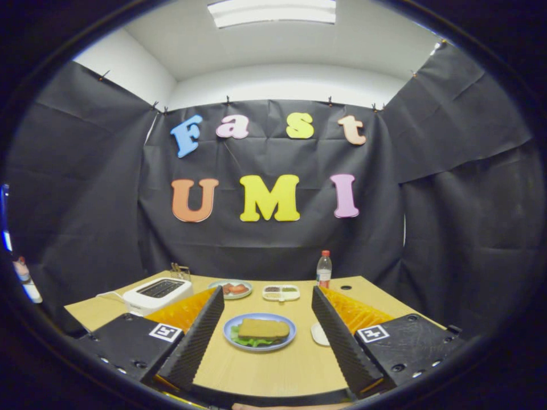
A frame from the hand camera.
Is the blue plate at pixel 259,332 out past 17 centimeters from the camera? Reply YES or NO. YES
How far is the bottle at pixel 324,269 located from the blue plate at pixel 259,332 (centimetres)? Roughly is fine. 43
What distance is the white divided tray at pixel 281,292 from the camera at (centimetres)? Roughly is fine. 70
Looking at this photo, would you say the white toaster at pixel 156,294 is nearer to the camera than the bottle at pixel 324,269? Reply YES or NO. YES
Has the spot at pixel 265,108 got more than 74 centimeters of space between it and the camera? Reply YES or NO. YES
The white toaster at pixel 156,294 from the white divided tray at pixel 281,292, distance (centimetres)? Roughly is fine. 53
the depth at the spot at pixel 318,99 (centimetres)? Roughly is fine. 125
